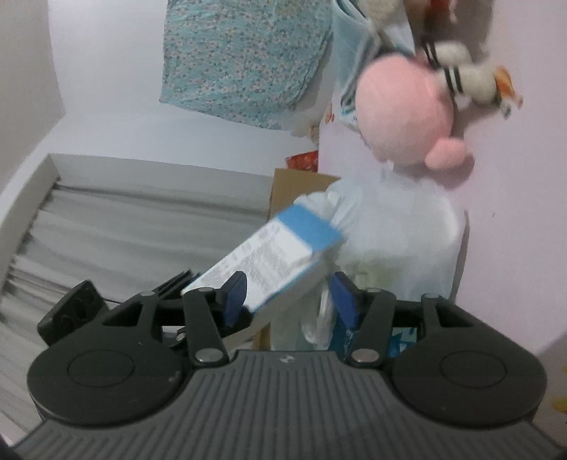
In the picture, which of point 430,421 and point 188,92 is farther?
point 188,92

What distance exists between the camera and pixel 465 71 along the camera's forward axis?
12.3cm

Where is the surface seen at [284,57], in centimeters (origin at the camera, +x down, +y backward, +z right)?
(-112.5, -161.5, -1.8)

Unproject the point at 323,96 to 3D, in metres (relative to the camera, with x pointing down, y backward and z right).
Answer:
(-0.913, -1.824, 0.272)

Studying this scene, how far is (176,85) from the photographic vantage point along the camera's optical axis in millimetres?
1901

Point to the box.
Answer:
(268,258)

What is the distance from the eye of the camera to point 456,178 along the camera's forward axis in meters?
0.168

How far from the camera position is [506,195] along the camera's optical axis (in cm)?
11.9

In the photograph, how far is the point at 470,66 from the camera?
122 mm

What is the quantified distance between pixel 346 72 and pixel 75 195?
2447 millimetres

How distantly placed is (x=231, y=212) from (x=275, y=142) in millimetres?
659

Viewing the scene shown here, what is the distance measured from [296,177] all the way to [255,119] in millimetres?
1855

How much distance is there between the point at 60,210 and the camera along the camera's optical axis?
1.681 m

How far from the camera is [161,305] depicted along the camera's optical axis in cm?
8.0

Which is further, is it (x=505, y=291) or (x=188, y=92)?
(x=188, y=92)

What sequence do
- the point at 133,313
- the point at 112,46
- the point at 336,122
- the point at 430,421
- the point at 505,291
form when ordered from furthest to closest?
1. the point at 112,46
2. the point at 336,122
3. the point at 505,291
4. the point at 133,313
5. the point at 430,421

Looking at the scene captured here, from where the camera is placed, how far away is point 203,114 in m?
2.110

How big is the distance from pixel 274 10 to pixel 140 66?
3.874ft
